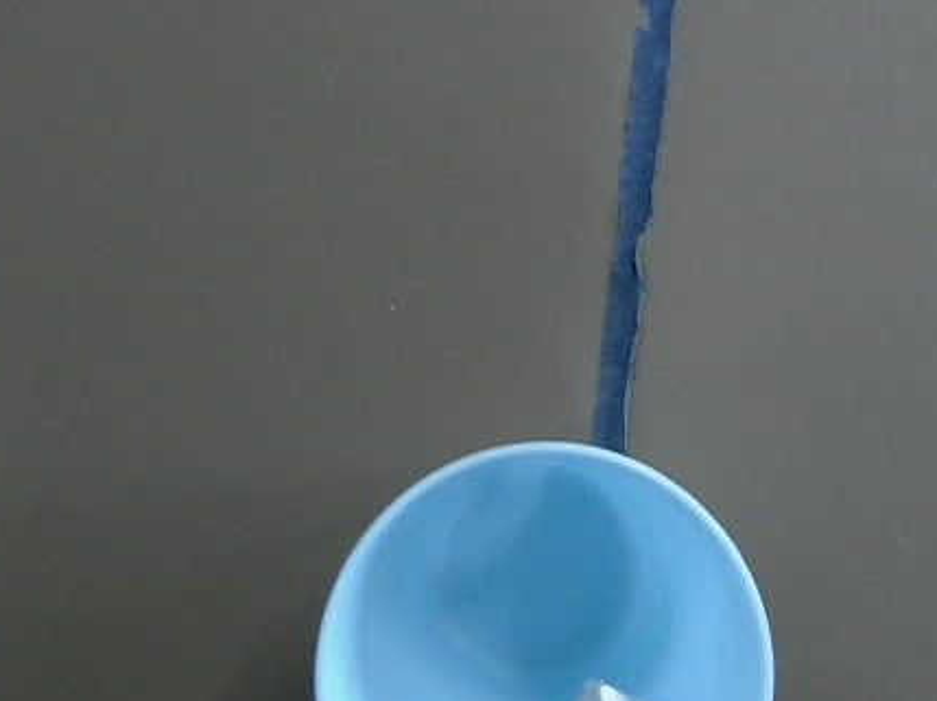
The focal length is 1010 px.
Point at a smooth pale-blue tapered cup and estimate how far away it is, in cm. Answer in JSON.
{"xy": [490, 625], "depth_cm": 24.7}
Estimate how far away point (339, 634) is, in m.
0.176
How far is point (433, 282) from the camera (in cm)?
25.7
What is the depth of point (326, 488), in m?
0.252
